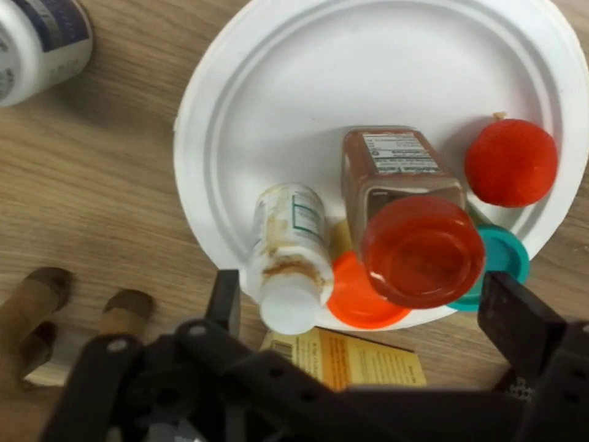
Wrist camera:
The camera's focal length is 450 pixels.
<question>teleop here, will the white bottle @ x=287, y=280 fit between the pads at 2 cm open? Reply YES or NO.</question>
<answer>NO</answer>
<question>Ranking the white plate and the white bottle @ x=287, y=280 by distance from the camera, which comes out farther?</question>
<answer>the white plate</answer>
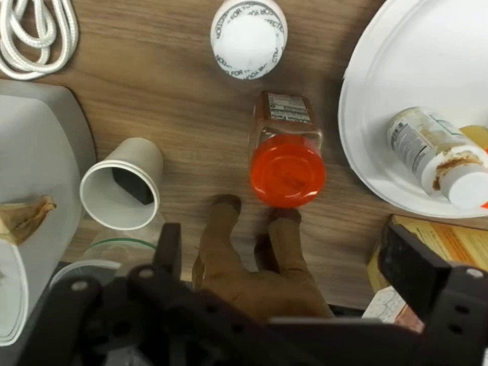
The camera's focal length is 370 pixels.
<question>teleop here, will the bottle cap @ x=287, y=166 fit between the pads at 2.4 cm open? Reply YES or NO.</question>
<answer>NO</answer>
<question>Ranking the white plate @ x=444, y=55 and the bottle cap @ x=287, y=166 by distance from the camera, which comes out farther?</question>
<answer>the white plate</answer>
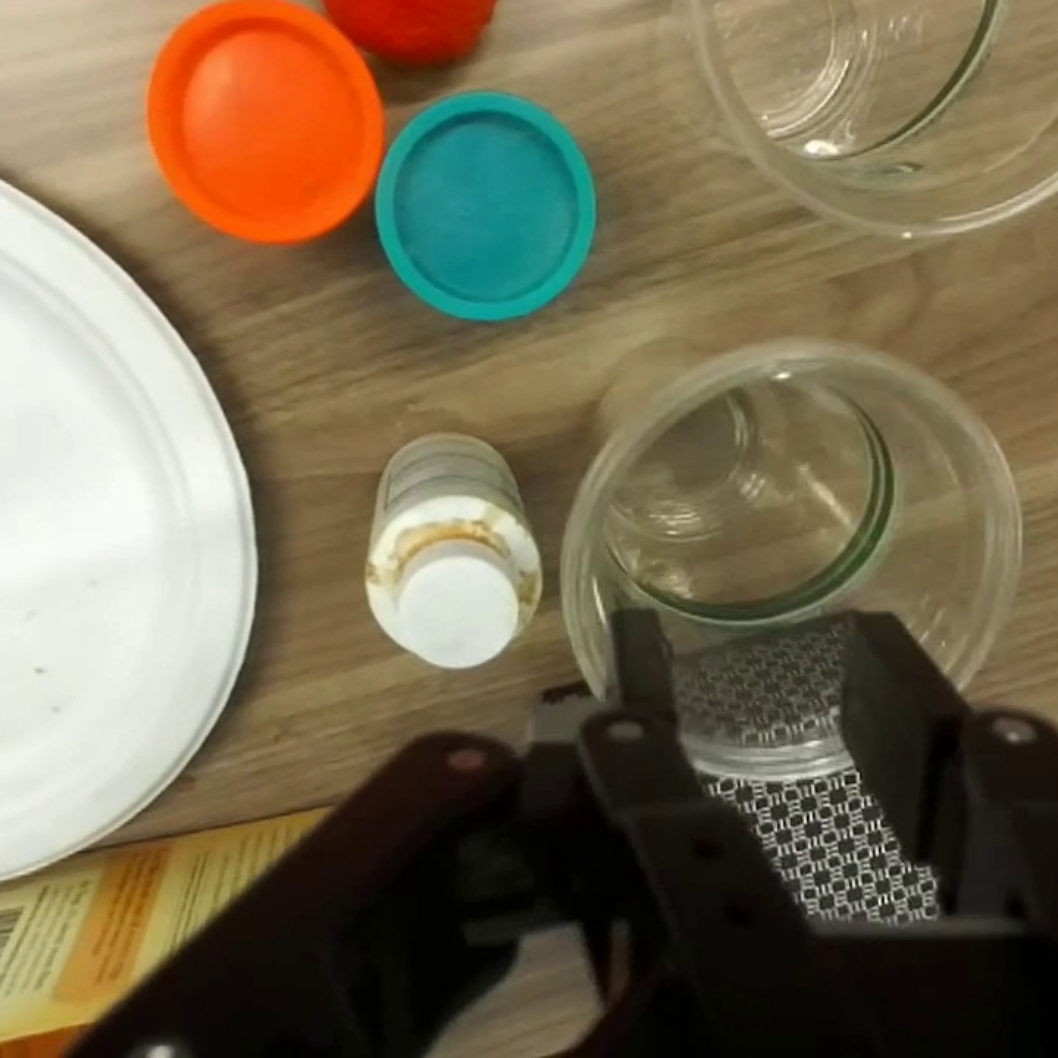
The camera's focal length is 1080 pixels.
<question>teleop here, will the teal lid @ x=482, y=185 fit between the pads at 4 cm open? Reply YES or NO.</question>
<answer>NO</answer>
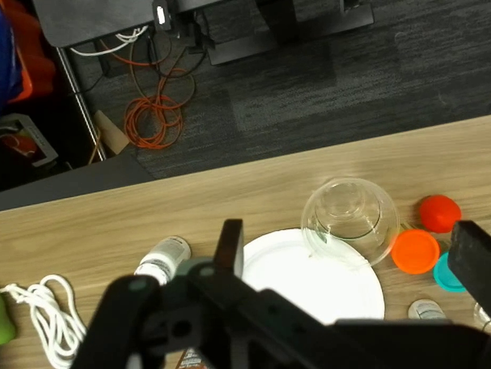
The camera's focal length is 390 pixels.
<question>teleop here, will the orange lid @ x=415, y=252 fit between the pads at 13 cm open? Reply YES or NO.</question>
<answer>YES</answer>
